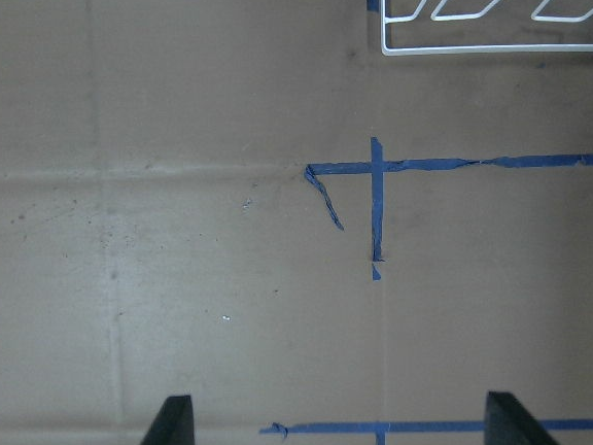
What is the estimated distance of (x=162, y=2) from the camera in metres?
0.429

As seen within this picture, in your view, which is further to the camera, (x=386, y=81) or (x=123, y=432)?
(x=123, y=432)

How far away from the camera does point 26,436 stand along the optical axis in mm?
460

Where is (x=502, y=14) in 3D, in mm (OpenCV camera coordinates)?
(178, -179, 415)

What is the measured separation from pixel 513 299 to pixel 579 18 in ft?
0.821

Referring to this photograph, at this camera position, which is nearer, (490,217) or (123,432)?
(490,217)

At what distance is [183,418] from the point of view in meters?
0.133

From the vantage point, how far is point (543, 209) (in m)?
0.424

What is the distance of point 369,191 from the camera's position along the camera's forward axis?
0.430m

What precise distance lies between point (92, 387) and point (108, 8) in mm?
350

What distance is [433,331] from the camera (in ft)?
1.430

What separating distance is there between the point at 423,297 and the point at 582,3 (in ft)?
0.945

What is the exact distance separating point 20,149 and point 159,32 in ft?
0.549

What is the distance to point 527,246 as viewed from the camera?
427 mm

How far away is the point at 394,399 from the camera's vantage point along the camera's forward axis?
0.441 metres

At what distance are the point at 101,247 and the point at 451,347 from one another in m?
0.336

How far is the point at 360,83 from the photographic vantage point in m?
0.425

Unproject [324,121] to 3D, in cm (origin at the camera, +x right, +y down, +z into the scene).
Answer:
(2.5, -9.0, 42.9)

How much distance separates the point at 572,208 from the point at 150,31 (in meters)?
0.407

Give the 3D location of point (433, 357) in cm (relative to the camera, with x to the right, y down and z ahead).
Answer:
(12.7, 12.5, 43.7)
